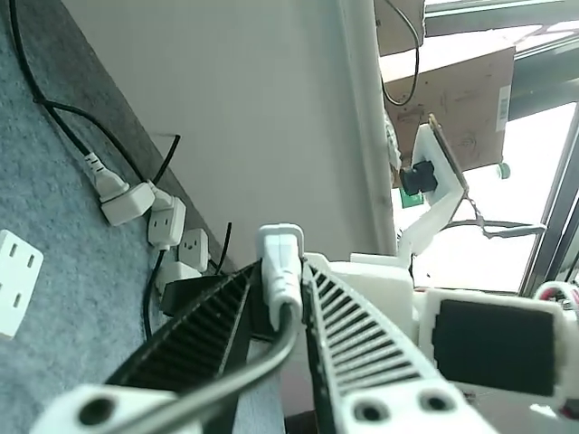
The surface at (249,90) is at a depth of 445 mm.
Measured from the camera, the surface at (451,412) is 72 mm away.
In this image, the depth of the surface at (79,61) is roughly 364 mm.
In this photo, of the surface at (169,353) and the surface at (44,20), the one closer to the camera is the surface at (169,353).
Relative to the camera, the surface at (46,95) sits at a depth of 301 mm.
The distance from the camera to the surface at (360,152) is 517 mm.
